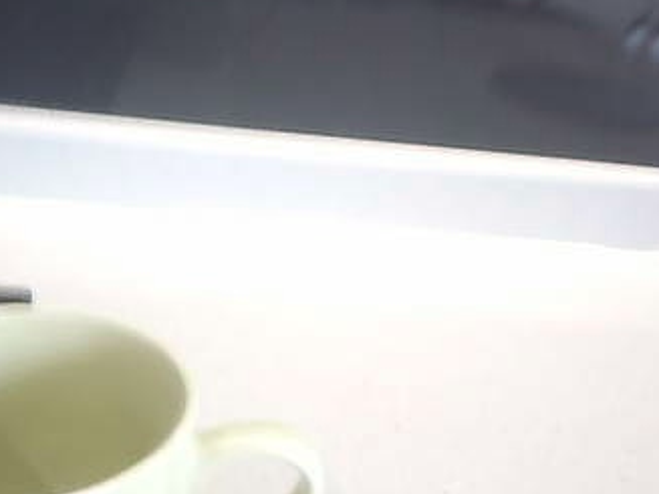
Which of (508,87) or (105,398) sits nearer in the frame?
(105,398)

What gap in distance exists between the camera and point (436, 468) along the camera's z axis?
0.382 meters

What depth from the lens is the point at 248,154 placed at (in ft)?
1.806

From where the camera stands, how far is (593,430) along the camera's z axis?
421mm

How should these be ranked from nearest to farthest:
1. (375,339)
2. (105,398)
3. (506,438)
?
(105,398), (506,438), (375,339)

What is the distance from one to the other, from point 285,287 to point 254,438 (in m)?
0.244

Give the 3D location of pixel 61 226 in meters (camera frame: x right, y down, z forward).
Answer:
(-0.161, -0.012, 0.550)

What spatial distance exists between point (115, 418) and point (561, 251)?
0.366 m

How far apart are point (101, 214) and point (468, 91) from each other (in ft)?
0.773

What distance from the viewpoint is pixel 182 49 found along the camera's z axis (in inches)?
21.30

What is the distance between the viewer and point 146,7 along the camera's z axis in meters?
0.529

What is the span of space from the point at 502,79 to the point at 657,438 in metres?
0.243

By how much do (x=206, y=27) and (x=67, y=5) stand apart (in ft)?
0.258

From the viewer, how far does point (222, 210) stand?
55.9cm

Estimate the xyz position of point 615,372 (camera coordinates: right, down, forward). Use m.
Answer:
(0.147, 0.064, 0.470)

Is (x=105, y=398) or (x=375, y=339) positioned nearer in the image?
(x=105, y=398)

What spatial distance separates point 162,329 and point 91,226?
12.0 centimetres

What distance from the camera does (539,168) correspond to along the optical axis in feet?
1.892

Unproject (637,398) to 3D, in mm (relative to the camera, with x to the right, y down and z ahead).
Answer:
(151, 74, 448)

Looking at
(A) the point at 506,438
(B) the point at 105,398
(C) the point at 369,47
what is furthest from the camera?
(C) the point at 369,47

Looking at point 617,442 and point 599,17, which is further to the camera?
point 599,17

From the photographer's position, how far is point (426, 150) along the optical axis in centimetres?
57.5

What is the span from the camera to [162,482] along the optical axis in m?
0.243
